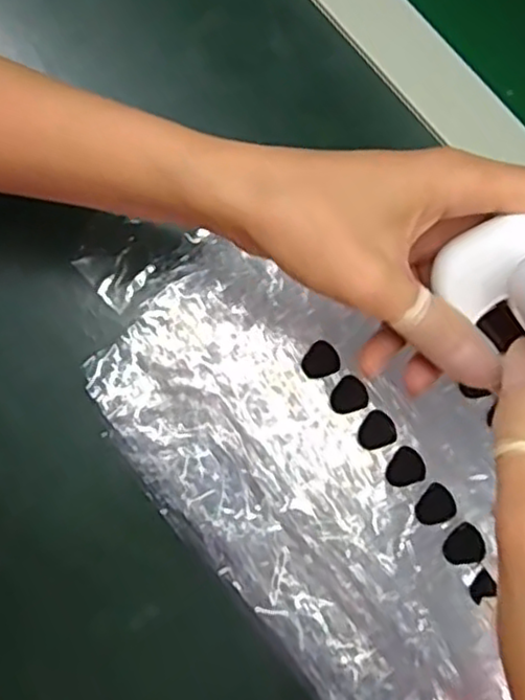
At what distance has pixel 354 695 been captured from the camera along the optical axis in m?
0.326

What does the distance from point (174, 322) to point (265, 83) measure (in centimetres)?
13.6

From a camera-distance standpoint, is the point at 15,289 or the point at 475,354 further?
the point at 15,289

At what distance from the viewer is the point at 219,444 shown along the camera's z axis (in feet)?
1.103

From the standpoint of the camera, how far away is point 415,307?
0.719ft

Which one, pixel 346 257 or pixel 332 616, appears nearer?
pixel 346 257

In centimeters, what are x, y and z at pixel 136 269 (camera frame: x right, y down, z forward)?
(-6.1, -4.0, 34.3)

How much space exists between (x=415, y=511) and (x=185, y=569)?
0.339 ft

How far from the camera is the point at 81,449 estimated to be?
1.105 feet

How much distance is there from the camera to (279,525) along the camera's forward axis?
332mm

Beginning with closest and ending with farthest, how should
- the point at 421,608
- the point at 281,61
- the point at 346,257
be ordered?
the point at 346,257, the point at 421,608, the point at 281,61

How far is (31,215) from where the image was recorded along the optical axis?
0.347 meters

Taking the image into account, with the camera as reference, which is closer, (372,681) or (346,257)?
(346,257)

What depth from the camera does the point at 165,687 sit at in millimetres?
327

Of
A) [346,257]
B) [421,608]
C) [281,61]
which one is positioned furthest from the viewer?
[281,61]

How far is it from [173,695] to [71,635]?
0.160ft

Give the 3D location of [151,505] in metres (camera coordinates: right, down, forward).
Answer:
(-0.049, 0.066, 0.336)

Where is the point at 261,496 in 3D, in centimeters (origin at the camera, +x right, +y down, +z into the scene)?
(0.0, 6.2, 33.3)

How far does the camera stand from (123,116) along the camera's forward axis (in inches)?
9.28

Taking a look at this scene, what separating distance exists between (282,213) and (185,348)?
13.3 cm

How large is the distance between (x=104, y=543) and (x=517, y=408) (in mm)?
201

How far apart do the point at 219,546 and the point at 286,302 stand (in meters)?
0.110

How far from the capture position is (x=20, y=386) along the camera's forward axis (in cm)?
33.5
